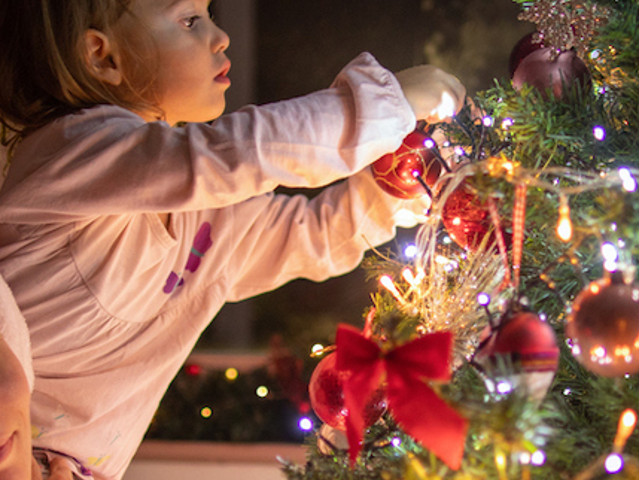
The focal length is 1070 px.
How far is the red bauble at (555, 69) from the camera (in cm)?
95.3
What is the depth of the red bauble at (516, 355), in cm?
72.7
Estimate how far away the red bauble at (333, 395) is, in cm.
94.7
